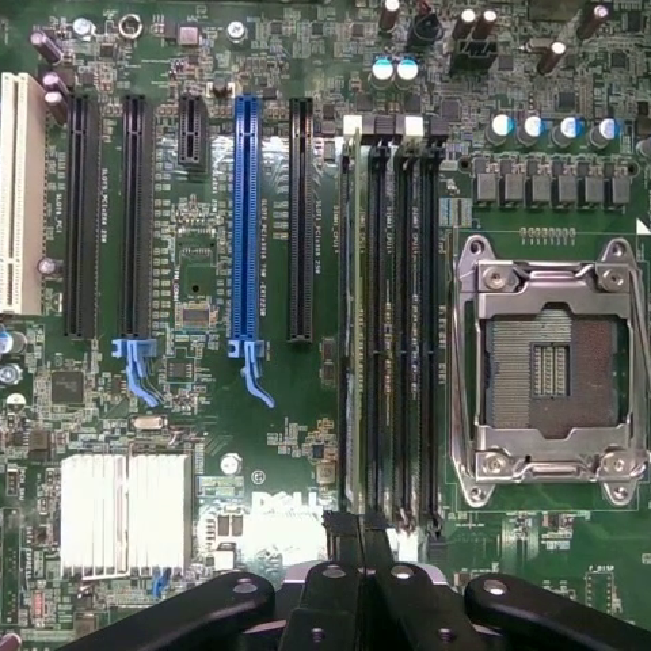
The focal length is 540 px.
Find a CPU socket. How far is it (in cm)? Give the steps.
Position in the image: (554, 392)
Edges: (557, 262), (557, 482)
Span in the image = 482 - 262 = 220 px
Real span ~ 8.4 cm
Depth = focal length * real span / span in the image = 540 * 8.4 / 220 = 20.6 cm
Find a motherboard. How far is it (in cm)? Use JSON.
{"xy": [408, 261], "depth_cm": 20.5}
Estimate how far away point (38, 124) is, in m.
0.196
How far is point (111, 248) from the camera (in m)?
0.203
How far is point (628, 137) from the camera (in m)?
0.210
